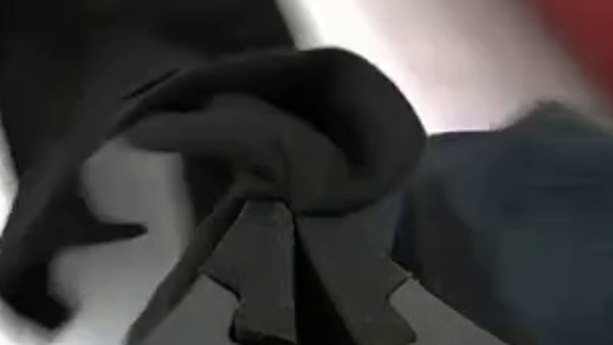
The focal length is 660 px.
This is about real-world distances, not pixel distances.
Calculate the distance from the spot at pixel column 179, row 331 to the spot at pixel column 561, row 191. about 38.2 centimeters
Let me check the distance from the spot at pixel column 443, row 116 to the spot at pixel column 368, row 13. about 11.8 centimeters
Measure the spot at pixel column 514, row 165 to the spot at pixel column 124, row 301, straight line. about 28.3 centimeters
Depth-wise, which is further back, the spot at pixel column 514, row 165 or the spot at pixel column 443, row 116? the spot at pixel column 443, row 116
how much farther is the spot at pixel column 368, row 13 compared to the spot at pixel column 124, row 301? about 11.3 centimeters
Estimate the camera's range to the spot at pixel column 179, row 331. about 6.3 centimeters
